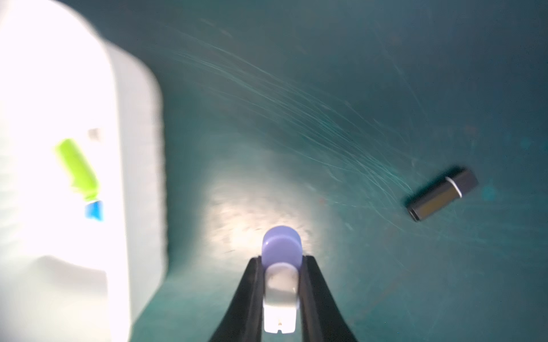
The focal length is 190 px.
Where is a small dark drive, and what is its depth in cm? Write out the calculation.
Position in the image: (441, 194)
Edge pixels: (409, 212), (474, 175)
Size in the image = sqrt((474 - 409)^2 + (212 - 175)^2) = 75 px
True size ≈ 6.4 cm
Distance = focal length * true size / size in the image = 190 * 6.4 / 75 = 16.2 cm
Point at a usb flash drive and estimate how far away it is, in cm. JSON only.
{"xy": [280, 284], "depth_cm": 8.5}
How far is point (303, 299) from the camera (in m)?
0.074
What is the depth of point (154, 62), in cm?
17.6
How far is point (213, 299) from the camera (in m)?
0.201
